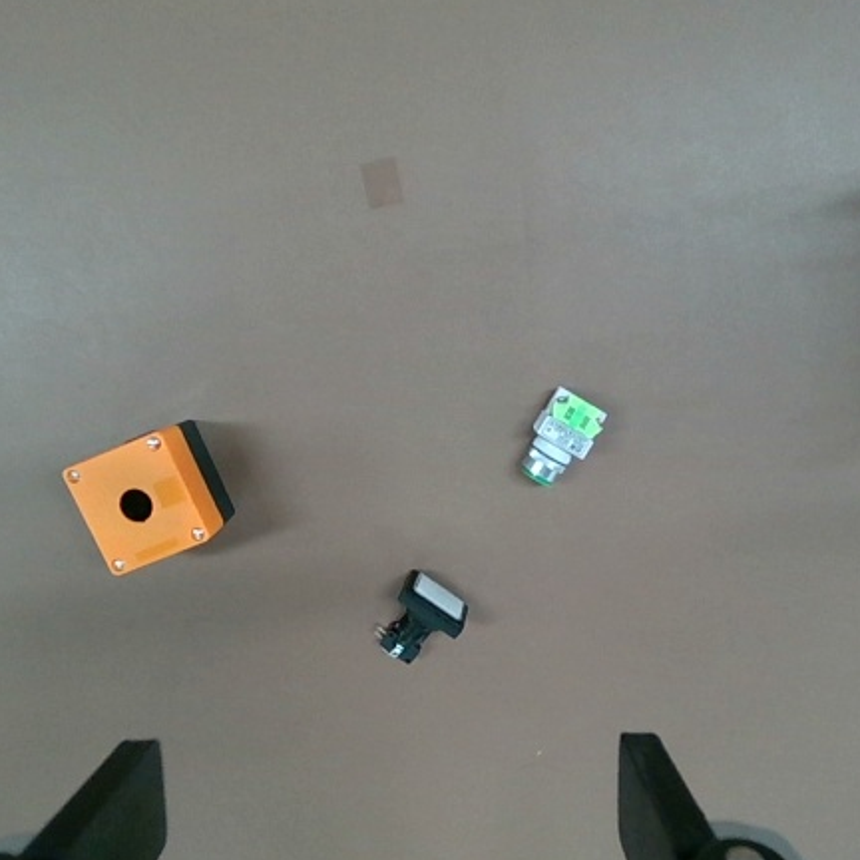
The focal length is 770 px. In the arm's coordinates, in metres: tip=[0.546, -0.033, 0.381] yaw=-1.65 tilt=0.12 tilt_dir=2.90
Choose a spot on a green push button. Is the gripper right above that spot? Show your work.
Green push button: pixel (560, 434)
Spot straight below the gripper: (440, 436)
Offset right in the image ≈ 0.081 m
Offset up in the image ≈ 0.003 m
Image right, in the arm's axes = (cos(yaw), sin(yaw)) = (cos(-1.65), sin(-1.65)) = (-0.079, -0.997)
Image up, in the arm's axes = (-sin(yaw), cos(yaw)) = (0.997, -0.079)
Move = offset right · image right + offset up · image up = 0.081 · (-0.079, -0.997) + 0.003 · (0.997, -0.079) = (-0.003, -0.081) m
Goal = tip + move = (0.546, -0.033) + (-0.003, -0.081) = (0.543, -0.114) m
Distance to move = √((-0.003)² + (-0.081)²) = 0.081 m
Lined up (within 0.02 m)? 0.081 ≥ 0.02, so no
